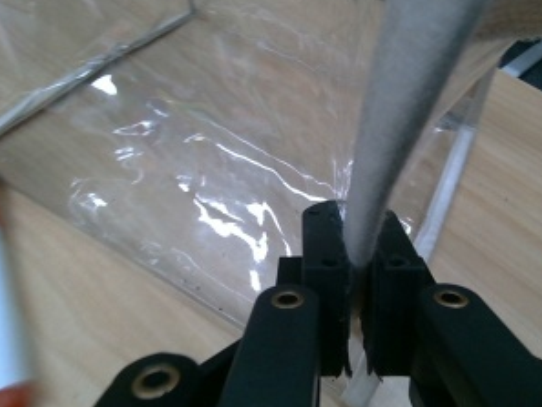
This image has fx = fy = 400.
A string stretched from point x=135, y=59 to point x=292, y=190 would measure 160 millimeters.
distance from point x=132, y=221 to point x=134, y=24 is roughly 191 millimeters
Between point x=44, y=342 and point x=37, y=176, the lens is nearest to point x=44, y=342.
